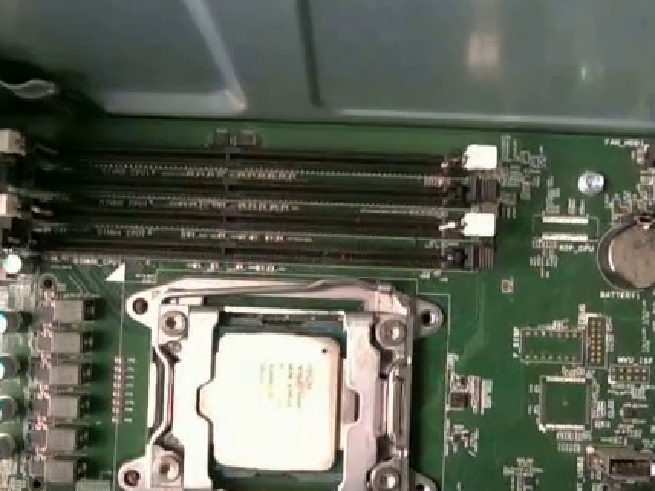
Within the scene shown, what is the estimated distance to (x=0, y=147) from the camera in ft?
0.61

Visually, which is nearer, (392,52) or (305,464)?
(392,52)

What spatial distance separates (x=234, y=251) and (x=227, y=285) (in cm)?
1.1

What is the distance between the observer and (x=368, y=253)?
0.20 m

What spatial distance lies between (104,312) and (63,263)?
0.02 m

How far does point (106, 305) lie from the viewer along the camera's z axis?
20.0 centimetres

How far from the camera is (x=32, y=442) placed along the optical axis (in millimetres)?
196

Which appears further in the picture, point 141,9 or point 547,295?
point 547,295

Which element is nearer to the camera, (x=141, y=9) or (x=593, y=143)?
(x=141, y=9)

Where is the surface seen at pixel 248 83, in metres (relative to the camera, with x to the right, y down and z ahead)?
(-0.022, -0.046, 0.175)

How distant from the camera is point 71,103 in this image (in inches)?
8.03

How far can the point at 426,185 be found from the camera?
197 millimetres

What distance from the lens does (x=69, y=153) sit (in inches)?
7.95

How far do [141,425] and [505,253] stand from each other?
0.13 meters

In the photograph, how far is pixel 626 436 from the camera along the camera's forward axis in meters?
0.19

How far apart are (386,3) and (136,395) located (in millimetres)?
143

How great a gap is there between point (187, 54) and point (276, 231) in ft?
0.20

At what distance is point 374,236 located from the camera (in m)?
0.20

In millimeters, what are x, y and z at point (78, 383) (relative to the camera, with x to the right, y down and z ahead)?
(-80, 44, 192)

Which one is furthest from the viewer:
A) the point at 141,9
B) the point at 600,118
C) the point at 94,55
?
the point at 600,118

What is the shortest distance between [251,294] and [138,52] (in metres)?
0.08

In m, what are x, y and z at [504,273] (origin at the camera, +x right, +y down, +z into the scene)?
(0.058, 0.009, 0.197)

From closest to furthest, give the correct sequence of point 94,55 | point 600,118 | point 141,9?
point 141,9 < point 94,55 < point 600,118
